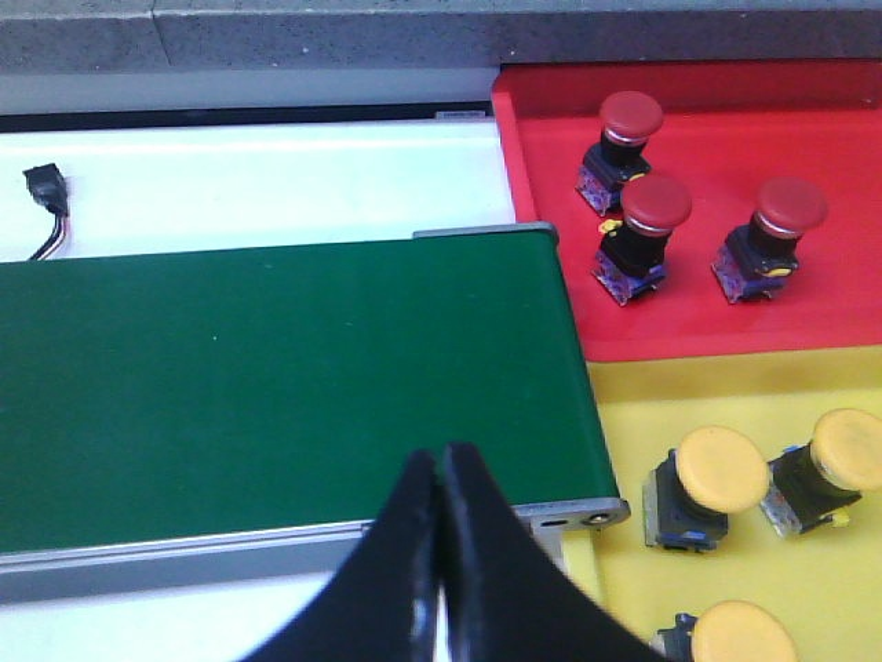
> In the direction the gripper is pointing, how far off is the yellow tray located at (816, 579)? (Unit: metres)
0.170
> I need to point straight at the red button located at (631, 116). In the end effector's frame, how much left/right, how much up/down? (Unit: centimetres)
11.2 to the right and 3.9 up
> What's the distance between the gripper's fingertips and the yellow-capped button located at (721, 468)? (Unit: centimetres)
20.7
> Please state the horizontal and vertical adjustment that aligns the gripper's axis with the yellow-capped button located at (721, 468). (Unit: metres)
0.115 to the right and 0.089 down
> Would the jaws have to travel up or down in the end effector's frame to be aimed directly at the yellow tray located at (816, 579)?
down
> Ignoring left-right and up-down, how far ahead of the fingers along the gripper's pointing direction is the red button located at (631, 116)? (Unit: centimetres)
32.8
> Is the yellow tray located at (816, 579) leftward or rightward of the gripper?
right
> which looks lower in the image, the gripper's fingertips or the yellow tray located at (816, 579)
the yellow tray located at (816, 579)
